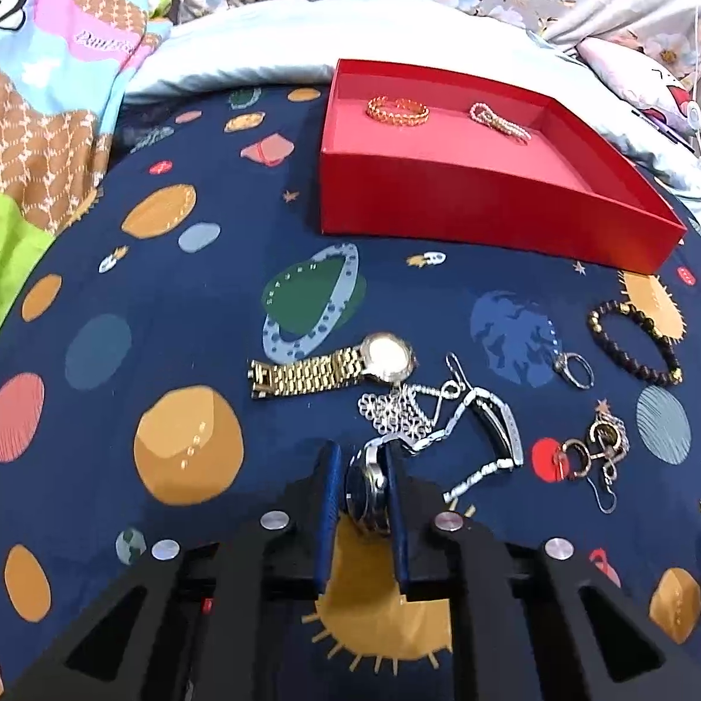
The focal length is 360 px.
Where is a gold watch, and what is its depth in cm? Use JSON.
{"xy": [385, 359], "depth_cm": 14.2}
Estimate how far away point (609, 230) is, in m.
0.168
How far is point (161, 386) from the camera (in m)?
0.133
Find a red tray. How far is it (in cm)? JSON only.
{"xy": [450, 179], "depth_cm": 15.0}
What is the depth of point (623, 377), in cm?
15.5
